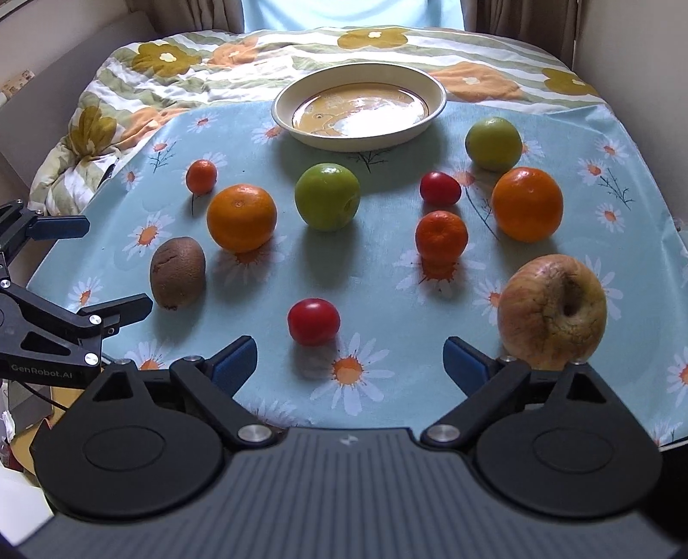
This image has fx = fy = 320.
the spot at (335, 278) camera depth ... 23.9 cm
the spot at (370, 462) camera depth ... 4.9 cm
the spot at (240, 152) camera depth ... 35.0 cm
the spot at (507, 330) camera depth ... 16.4 cm
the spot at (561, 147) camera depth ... 30.1 cm
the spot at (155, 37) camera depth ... 118.2 cm
